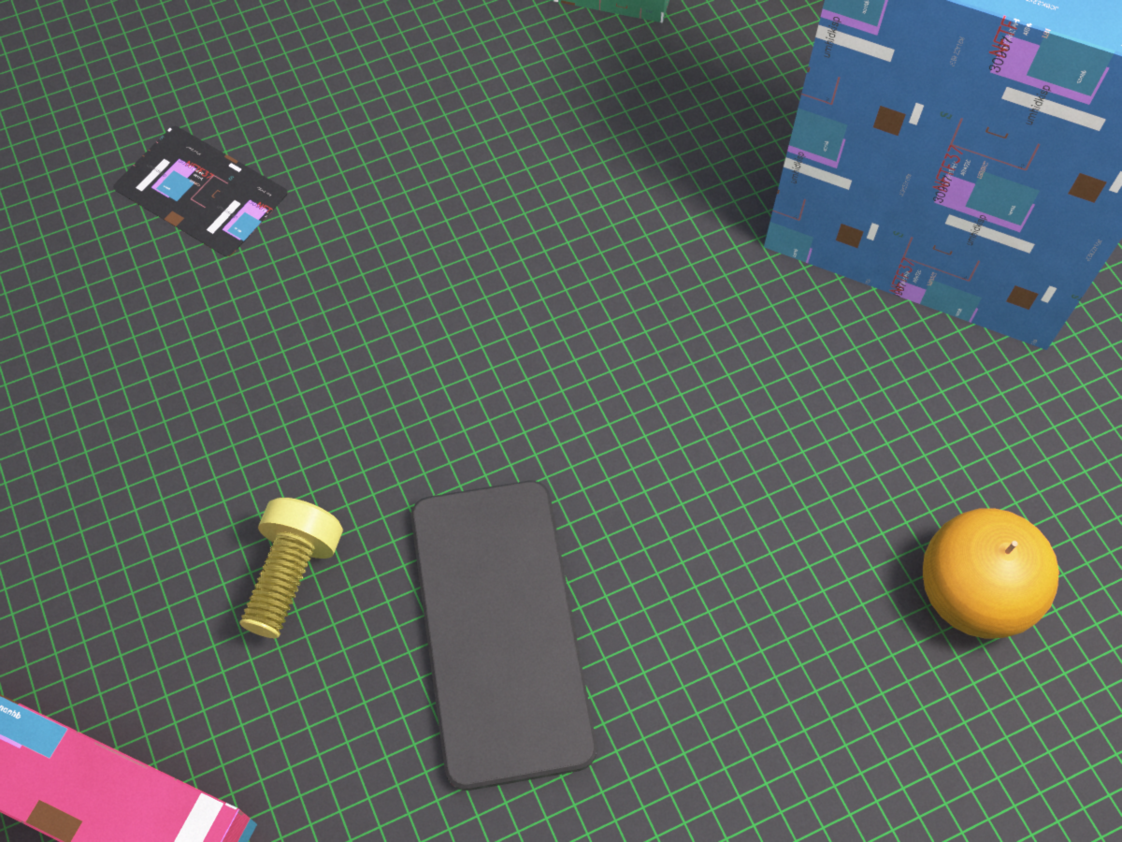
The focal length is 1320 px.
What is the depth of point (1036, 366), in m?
0.70
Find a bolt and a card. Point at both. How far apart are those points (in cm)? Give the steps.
Bolt: pixel (287, 559), depth ≈ 61.9 cm
Card: pixel (200, 190), depth ≈ 74.5 cm
Offset across the image ≈ 21.0 cm
Depth offset = 74.5 - 61.9 = 12.6 cm
Distance = √(offset across the image² + depth offset²) = √(21.0² + 12.6²) = 24.5 cm
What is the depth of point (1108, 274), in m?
0.72
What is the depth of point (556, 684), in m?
0.61
